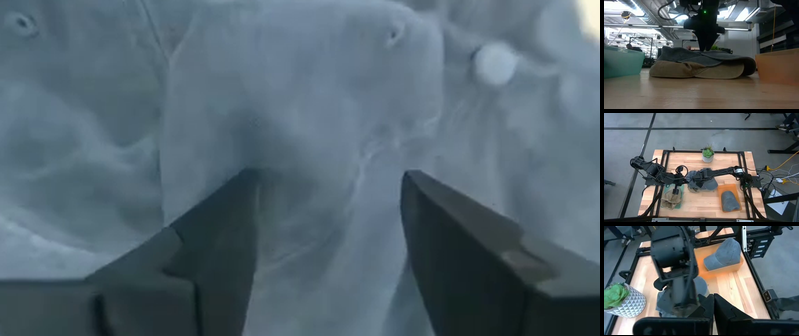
| the cap at pixel (494, 63) lateral offset from jaws (millimetres) | right: 64 |
| fingertip plane to the cap at pixel (494, 63) (millimetres) | 66 |
| the cap at pixel (494, 63) vertical alignment error from the gripper's centerline, hand camera (millimetres) | up: 16 |
